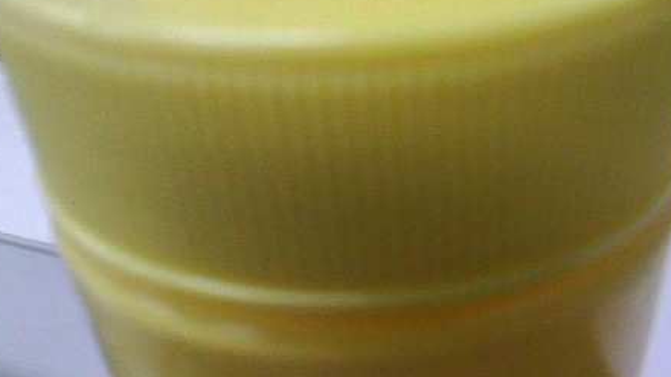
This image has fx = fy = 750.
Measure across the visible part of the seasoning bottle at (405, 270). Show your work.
True size ~ 6.9 cm
Edges: (72, 270), (664, 270)
Size in pixels = 664 - 72 = 592 px
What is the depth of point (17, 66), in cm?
8.3
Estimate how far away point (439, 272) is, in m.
0.071
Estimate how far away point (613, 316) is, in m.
0.087
